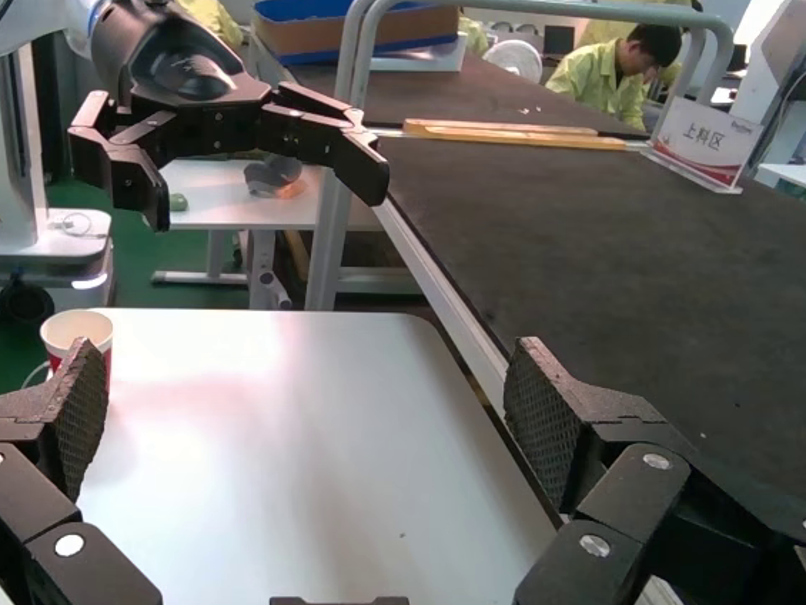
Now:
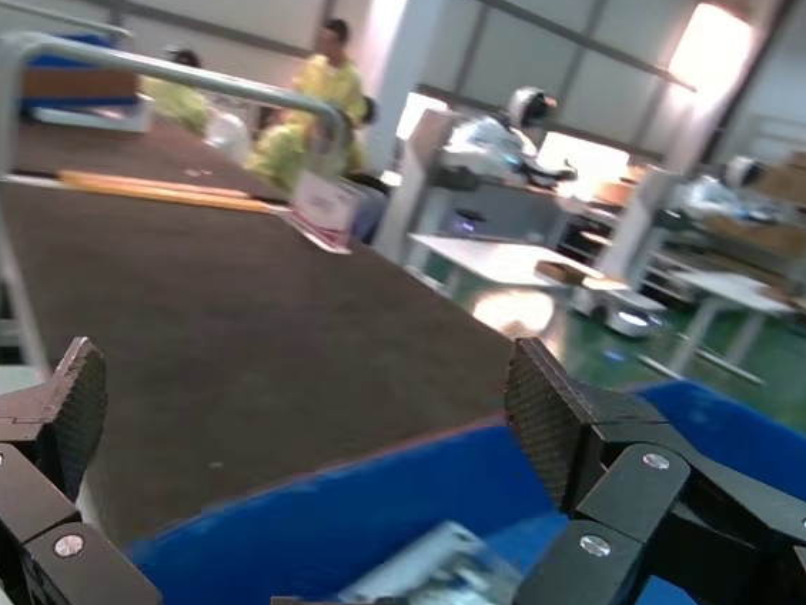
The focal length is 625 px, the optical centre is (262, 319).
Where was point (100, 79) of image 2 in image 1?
[423, 19]
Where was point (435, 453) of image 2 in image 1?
out of view
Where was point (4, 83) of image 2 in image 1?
[361, 35]
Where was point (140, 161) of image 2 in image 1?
[470, 103]
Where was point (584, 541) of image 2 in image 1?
on the gripper
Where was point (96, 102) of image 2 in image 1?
[411, 44]
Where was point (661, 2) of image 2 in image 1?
out of view
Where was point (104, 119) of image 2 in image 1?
[417, 61]
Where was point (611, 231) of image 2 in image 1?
out of view
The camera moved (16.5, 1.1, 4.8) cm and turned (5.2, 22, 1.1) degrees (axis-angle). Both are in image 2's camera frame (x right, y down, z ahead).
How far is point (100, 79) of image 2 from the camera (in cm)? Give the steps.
In image 1: (423, 19)
Lens distortion: small
Without the rotation = (423, 19) rotated by (-5.2, -22, -1.1) degrees = (173, 91)
Disparity in x = 173 - 100 = 73 px
Pixels from centre = 173 - 262 = -89 px
Depth = (focal length * move right - pixels from centre * move ahead) / disparity = (625 * 16.5 - (-89) * 4.8) / 73 = (10312.5 - (-427.2)) / 73 = 10739.7 / 73 = 147.1 cm
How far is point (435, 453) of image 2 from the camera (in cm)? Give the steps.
In image 1: out of view, so can't triangulate
Estimated depth: about 38.2 cm
